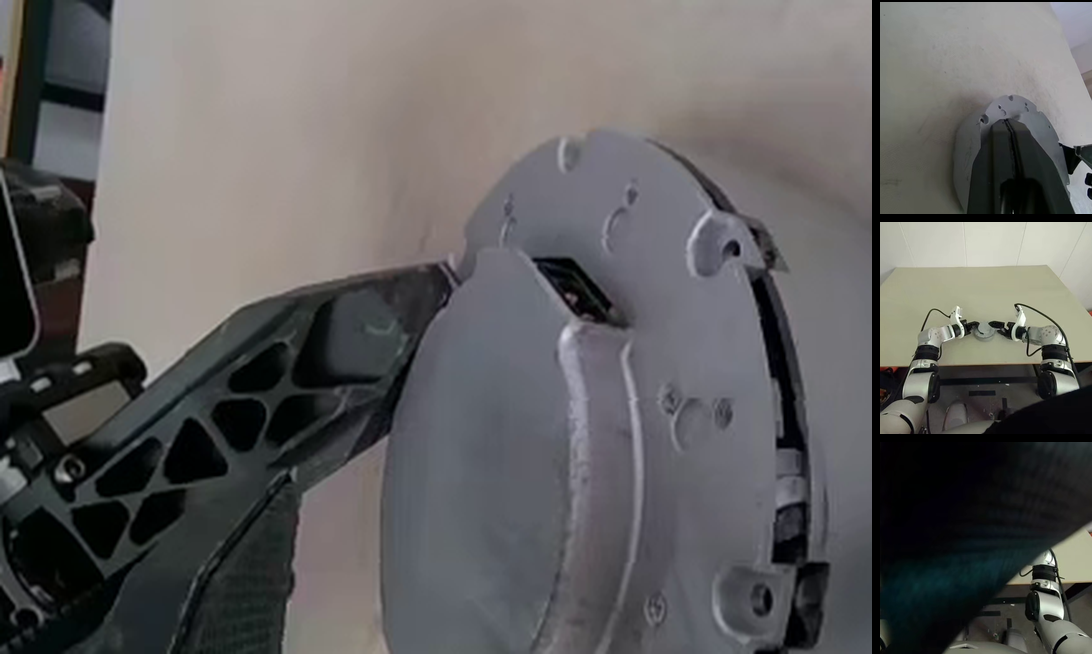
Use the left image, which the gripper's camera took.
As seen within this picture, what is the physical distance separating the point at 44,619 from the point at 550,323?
98 millimetres

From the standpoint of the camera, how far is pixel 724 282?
91 mm

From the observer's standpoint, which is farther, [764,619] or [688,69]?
[688,69]

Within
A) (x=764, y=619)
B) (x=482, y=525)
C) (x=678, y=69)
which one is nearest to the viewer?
(x=764, y=619)

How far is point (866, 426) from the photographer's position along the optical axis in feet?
0.275

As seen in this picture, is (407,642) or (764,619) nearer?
(764,619)

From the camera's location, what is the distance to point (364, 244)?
9.63 inches

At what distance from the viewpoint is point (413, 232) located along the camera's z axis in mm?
223

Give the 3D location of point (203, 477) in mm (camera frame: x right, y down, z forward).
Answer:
(-34, 23, 151)

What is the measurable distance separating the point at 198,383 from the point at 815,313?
0.091 metres

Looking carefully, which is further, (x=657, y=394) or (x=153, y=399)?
(x=153, y=399)

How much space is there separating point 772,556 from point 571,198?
5.2cm

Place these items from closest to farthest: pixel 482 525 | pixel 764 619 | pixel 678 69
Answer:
pixel 764 619
pixel 482 525
pixel 678 69

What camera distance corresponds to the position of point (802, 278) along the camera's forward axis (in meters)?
0.089

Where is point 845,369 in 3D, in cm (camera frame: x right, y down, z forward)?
(3.6, 0.4, 8.5)

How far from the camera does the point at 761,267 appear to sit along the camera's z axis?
8.8 centimetres

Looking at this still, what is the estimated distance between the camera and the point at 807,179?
127 mm

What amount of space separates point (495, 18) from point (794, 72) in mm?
83

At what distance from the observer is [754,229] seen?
0.298 ft

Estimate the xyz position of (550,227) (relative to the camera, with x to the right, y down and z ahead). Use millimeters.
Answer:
(14, -12, 121)

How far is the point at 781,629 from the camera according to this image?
7.9cm

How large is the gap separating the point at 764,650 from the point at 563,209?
5.7 centimetres
